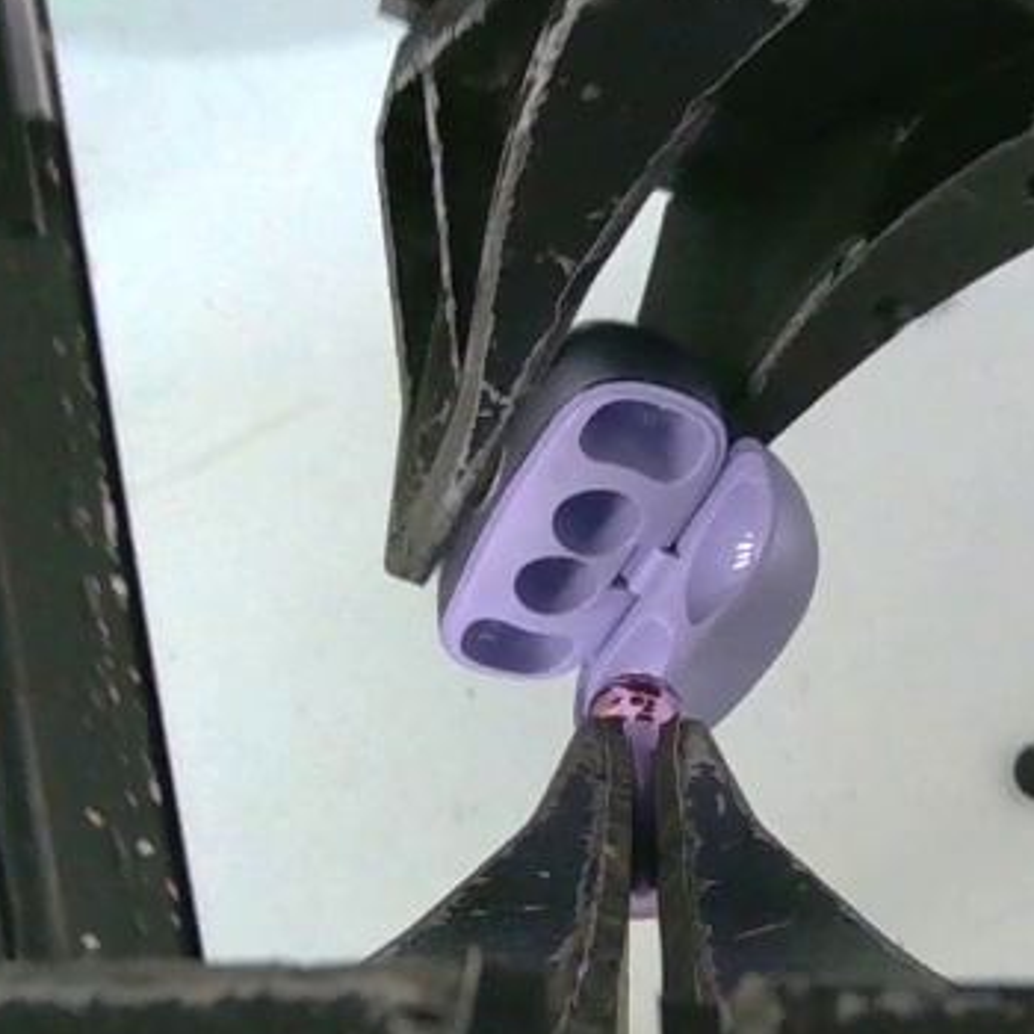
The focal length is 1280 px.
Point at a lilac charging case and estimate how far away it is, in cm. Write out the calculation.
Position in the image: (630, 565)
Opposite edges: (506, 474), (800, 620)
Apparent span = √((800 - 506)² + (620 - 474)²) = 328 px
Actual span ≈ 4.8 cm
Depth = focal length × actual span / apparent span = 1280 × 4.8 / 328 = 18.7 cm
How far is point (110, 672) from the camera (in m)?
0.463
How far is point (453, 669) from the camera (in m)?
0.486
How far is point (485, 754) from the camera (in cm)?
48.7
